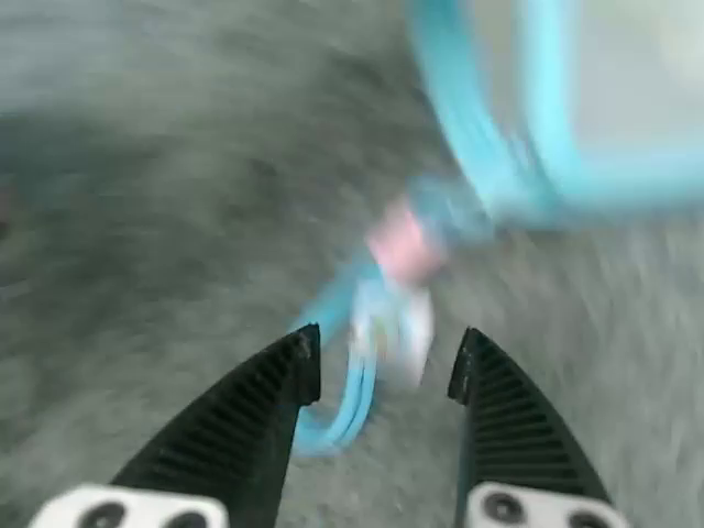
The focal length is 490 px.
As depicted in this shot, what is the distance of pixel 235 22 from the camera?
8.09 inches

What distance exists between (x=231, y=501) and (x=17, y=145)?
17.9cm

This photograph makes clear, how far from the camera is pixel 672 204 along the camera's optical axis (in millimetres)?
242

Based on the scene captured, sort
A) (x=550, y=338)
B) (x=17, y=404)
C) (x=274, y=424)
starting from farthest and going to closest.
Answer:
(x=550, y=338), (x=17, y=404), (x=274, y=424)

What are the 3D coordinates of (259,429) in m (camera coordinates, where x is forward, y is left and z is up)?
(0.095, 0.020, -0.032)

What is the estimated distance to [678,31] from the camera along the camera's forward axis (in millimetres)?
240

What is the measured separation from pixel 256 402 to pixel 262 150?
0.131 metres

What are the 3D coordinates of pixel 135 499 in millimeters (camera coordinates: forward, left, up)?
(72, 33, -34)

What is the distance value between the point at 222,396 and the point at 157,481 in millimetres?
25

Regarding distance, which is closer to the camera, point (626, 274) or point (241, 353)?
point (241, 353)

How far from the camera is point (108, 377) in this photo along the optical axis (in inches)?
7.73

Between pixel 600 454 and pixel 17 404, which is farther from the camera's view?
pixel 600 454

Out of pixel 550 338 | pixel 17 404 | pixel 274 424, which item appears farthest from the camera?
pixel 550 338

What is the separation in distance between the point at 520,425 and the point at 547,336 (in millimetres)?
144

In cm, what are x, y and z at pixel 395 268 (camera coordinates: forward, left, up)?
(21.6, -1.4, -0.2)

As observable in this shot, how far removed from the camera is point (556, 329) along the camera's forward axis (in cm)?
23.0

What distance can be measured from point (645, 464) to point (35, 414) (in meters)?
0.268

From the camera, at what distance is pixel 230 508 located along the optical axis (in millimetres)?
77

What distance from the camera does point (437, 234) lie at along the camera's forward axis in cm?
22.0

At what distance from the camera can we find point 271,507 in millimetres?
94

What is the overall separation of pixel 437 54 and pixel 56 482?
23.5 cm

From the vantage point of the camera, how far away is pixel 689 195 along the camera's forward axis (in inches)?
9.50

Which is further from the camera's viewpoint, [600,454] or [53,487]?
[600,454]
